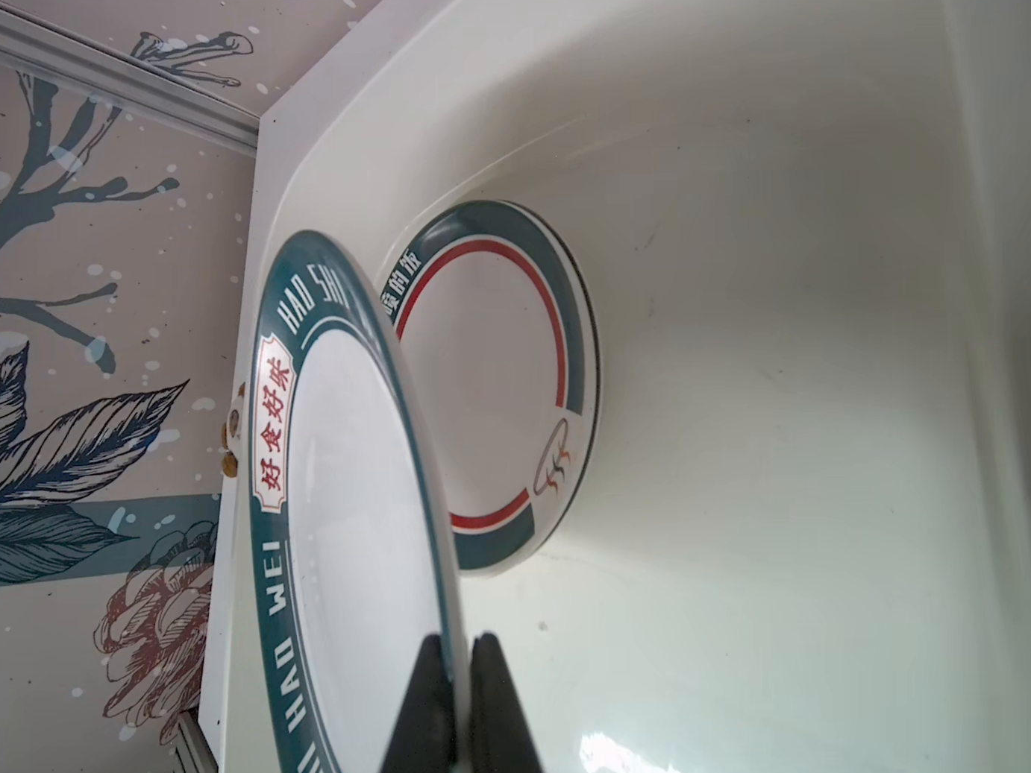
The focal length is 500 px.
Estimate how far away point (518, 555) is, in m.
0.216
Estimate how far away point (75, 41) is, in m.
0.541
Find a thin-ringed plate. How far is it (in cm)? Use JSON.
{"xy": [485, 293], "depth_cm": 26.7}
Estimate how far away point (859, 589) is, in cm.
14.6
